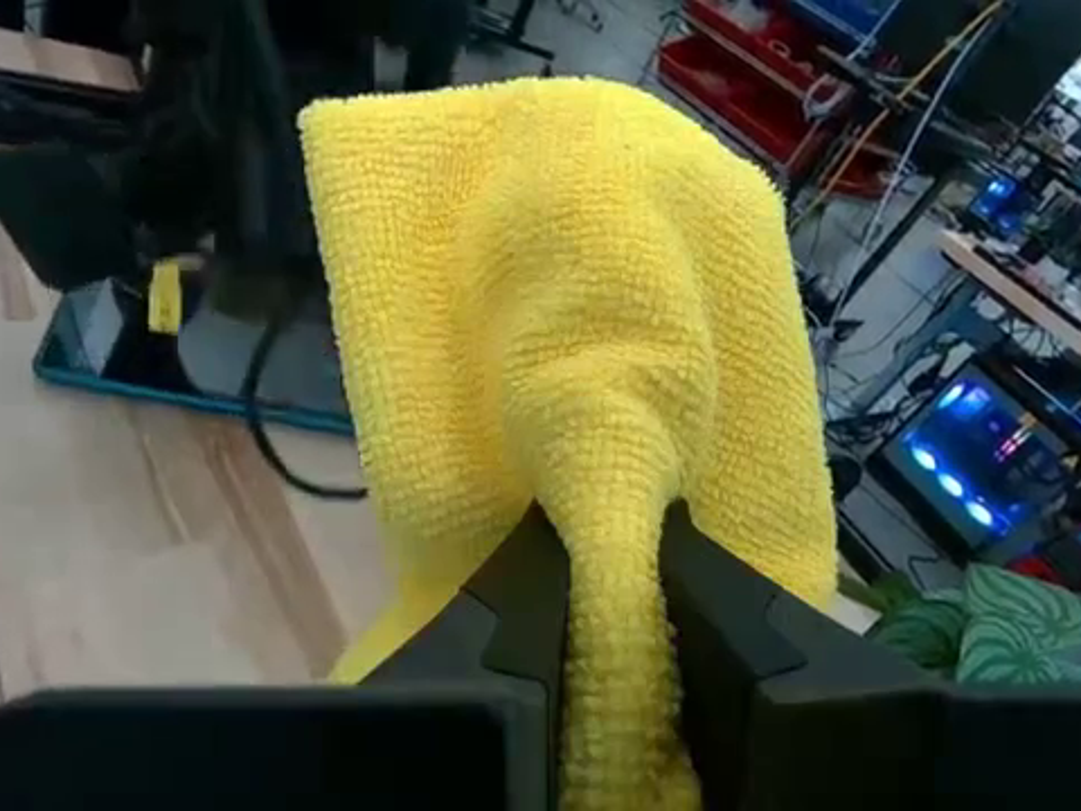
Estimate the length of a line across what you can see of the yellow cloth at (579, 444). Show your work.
Actual size ≈ 6.9 cm
Opposite edges: (363, 458), (820, 430)
Apparent size = sqrt((820 - 363)^2 + (458 - 430)^2) = 458 px
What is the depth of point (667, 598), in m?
0.080
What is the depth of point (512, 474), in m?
0.099
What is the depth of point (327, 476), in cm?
41.7
